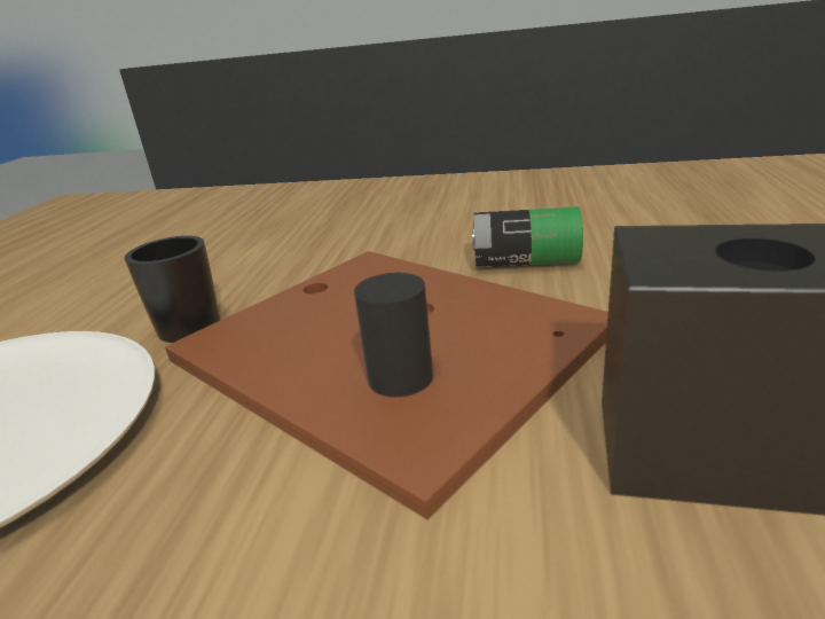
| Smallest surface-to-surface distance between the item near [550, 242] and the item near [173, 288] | 0.146 metres |
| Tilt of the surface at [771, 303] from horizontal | 90 degrees |
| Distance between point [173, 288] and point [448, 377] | 0.147 metres |
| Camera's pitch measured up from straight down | 63 degrees |
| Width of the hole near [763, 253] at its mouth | 0.024 metres |
